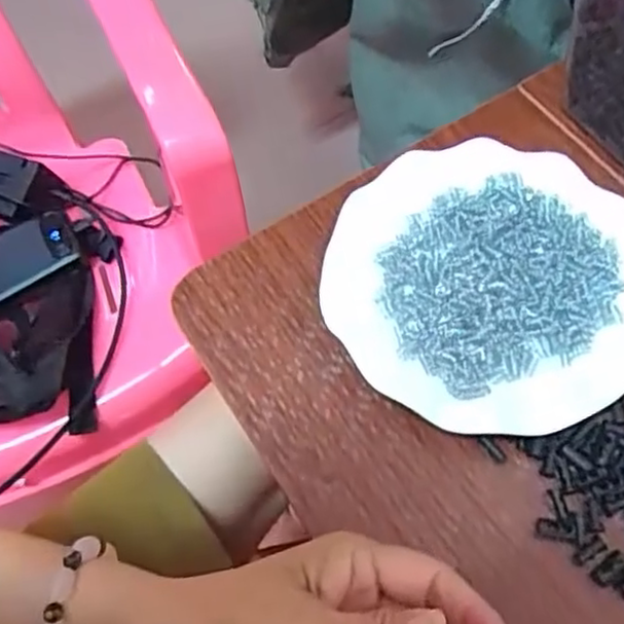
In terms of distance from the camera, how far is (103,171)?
734 millimetres

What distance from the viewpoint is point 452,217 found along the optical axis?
429 mm

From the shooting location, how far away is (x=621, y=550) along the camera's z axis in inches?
13.95

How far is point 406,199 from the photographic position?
43.3 centimetres

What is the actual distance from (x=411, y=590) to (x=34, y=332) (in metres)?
0.443

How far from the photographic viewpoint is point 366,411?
39.8 centimetres

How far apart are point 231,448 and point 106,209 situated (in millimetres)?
335

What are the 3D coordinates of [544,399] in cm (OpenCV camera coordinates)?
(12.2, 4.6, 37.3)

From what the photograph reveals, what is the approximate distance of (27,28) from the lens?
3.249 feet

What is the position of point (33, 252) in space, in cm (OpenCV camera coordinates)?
(-26.5, -5.7, 67.9)

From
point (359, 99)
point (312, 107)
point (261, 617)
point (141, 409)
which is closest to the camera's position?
point (261, 617)

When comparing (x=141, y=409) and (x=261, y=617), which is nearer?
(x=261, y=617)

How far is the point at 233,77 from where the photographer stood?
3.398ft

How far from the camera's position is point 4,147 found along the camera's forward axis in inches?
27.45

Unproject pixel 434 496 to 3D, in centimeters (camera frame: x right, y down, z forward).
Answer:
(6.5, 9.8, 37.8)

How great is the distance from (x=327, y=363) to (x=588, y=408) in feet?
0.468

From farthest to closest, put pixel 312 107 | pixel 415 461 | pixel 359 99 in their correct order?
1. pixel 312 107
2. pixel 359 99
3. pixel 415 461

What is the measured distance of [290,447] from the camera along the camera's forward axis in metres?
0.388

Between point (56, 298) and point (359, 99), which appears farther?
point (359, 99)

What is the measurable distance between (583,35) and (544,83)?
6.7cm

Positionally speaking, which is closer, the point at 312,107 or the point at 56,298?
the point at 56,298

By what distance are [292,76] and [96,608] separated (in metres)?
0.879

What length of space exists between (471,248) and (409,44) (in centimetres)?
35.5
